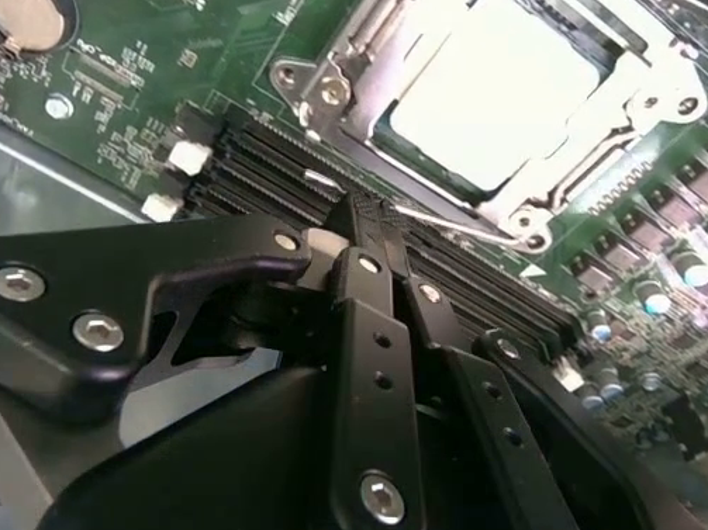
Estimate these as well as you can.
closer one? point 318,207 / point 216,439
Answer in a sentence.
Answer:
Comparing point 318,207 with point 216,439, the nearer to the camera is point 216,439.
Next, the distance between the cpu cover at 622,132 and point 642,436. Use centimetres. Answer in a sentence.
Answer:
The distance from the cpu cover at 622,132 to point 642,436 is 14.3 centimetres.
is the camera less than 8 centimetres away from the cpu cover at 622,132
Reply YES or NO.
Answer:
NO.
Is it more than 7 centimetres from the camera to point 627,203? Reply YES or NO.
Answer:
YES.
